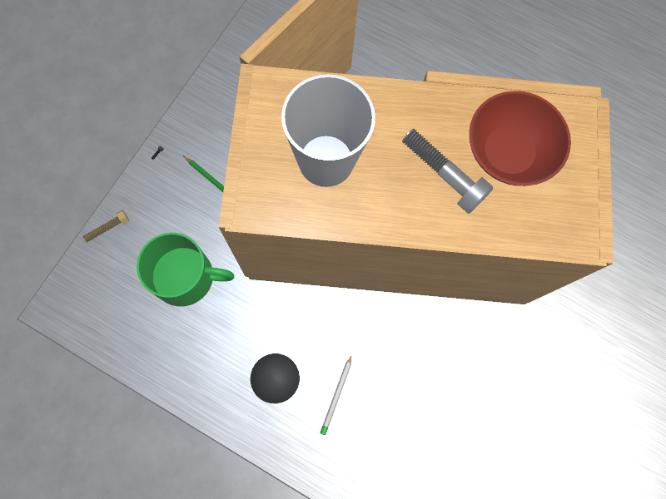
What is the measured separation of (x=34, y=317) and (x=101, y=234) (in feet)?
0.488

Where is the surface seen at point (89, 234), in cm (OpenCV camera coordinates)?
(-35.4, -2.1, 88.9)

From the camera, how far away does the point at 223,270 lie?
2.724ft

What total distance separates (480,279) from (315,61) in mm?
372

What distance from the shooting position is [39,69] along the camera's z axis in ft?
6.385

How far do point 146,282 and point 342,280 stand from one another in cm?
26.7

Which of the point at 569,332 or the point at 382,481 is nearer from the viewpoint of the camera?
the point at 382,481

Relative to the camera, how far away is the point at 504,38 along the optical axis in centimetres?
100.6

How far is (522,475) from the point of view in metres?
0.840

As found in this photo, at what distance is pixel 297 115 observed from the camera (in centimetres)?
60.3

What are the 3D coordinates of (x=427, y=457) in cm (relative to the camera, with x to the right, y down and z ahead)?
(13.0, 28.7, 84.2)

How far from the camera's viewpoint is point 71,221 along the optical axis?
182.8 cm

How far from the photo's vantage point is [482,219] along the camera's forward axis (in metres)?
0.655

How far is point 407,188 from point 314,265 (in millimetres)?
172

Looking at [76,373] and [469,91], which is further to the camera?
[76,373]

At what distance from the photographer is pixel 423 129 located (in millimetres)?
678

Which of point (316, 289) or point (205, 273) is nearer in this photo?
point (205, 273)
